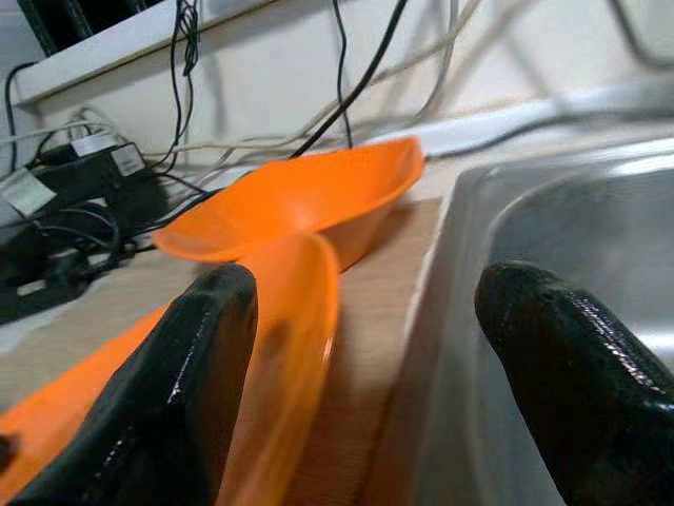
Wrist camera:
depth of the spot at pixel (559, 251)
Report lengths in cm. 33.6 cm
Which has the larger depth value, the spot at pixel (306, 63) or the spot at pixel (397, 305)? The spot at pixel (306, 63)
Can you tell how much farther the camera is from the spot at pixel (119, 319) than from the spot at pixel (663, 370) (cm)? 27.2 cm
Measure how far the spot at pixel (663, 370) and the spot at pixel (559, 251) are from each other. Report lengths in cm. 30.4 cm
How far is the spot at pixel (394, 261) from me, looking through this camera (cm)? 28.9 cm
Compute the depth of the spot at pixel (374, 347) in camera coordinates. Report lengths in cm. 21.2 cm
